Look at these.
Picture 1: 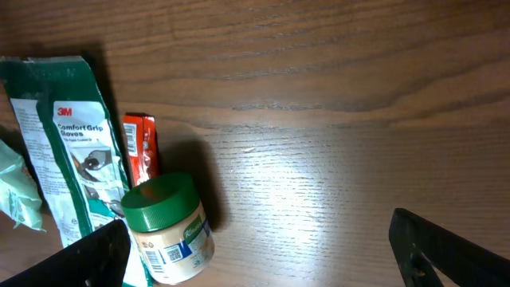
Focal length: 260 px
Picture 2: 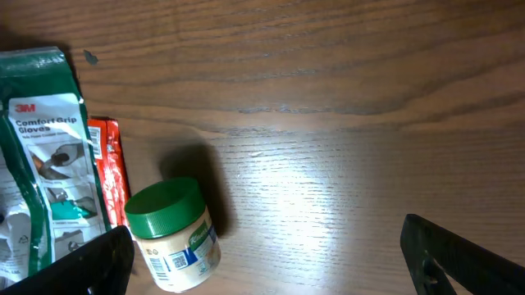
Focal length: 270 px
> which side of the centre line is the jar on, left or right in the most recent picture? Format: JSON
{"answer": "left"}
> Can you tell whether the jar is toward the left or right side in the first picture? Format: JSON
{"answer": "left"}
